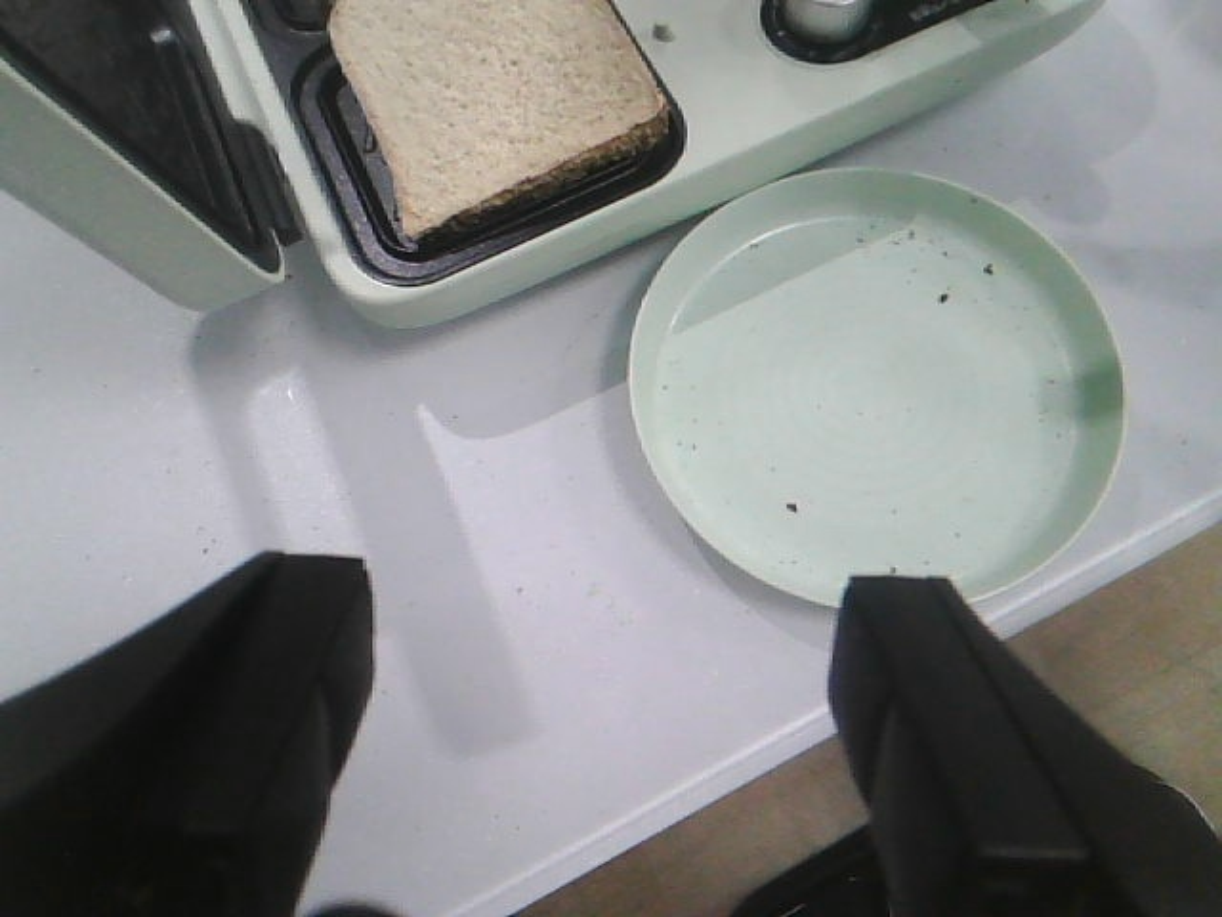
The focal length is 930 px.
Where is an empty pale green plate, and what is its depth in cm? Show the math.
Position in the image: (879, 383)
Endpoints: (631, 395), (1121, 376)
Apparent span = √((1121 - 631)² + (395 - 376)²) = 490 px
True span ≈ 18.3 cm
Depth = focal length × true span / apparent span = 930 × 18.3 / 490 = 34.7 cm
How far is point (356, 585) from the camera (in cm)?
10.5
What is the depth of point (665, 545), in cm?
35.9
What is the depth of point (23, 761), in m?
0.068
